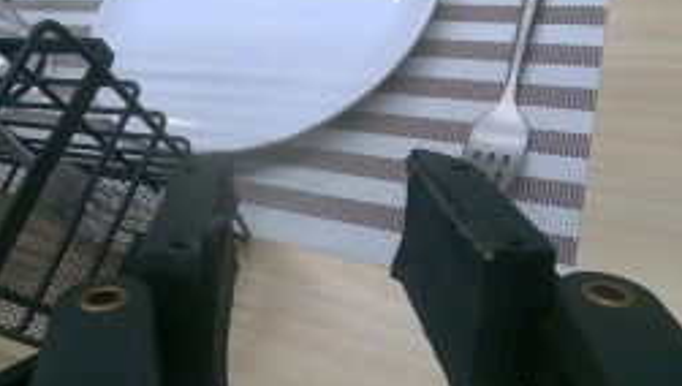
Query: Distance of the spot at <465, 330> from the lens? Tell me briefly.
Result: Looks like 8.1 cm.
Query: How far back from the lens is the spot at <476, 226>? Tell me briefly.
Result: It's roughly 8.0 cm from the lens.
Query: At what distance from the camera does the fork at <523, 33> appear? Tell me briefly.
Result: It's about 27.3 cm away.
Query: How far is the fork at <523, 33> from the spot at <476, 226>? Tell me briefly.
Result: approx 21.7 cm
